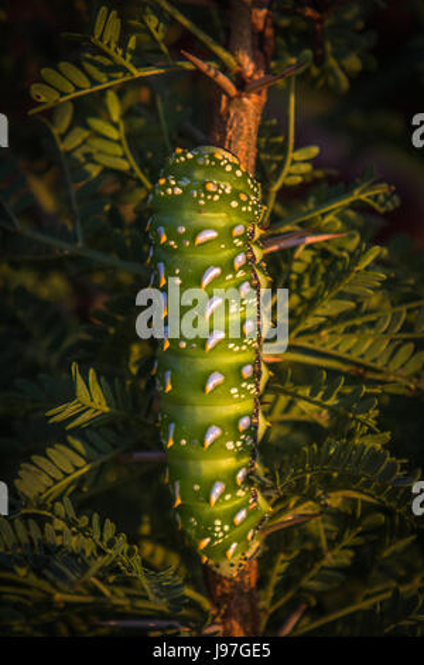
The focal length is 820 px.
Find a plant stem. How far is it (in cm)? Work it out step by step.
Pixel: (287, 152)
Edges: (273, 231), (294, 78)
Size in the image = √((294 − 273)² + (231 − 78)²) = 154 px
True size ≈ 2.6 cm
Distance from the camera = focal length × true size / size in the image = 820 × 2.6 / 154 = 13.8 cm
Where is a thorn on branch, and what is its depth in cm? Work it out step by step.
Pixel: (296, 241)
Edges: (263, 245), (346, 234)
Size in the image = √((346 − 263)² + (245 − 234)²) = 84 px
True size ≈ 1.3 cm
Distance from the camera = focal length × true size / size in the image = 820 × 1.3 / 84 = 12.7 cm
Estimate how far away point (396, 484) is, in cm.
12.3
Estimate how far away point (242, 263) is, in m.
0.13
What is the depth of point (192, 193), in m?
0.12
